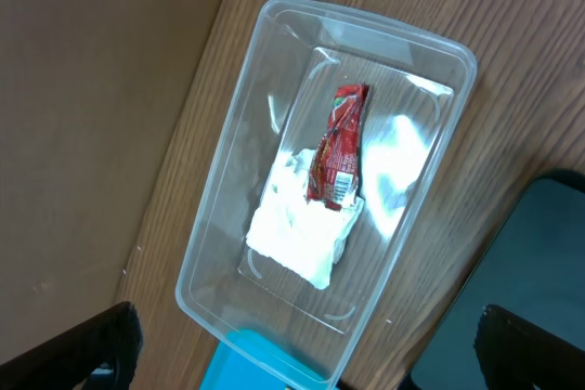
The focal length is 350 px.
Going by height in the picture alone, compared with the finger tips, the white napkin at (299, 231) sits higher.
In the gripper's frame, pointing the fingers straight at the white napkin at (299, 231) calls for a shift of 1.0 cm to the left and 13.5 cm down.
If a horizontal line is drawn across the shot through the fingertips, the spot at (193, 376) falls below it.
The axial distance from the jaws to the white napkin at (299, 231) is 27.7 cm.
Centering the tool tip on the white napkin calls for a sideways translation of 1.0 cm to the left.
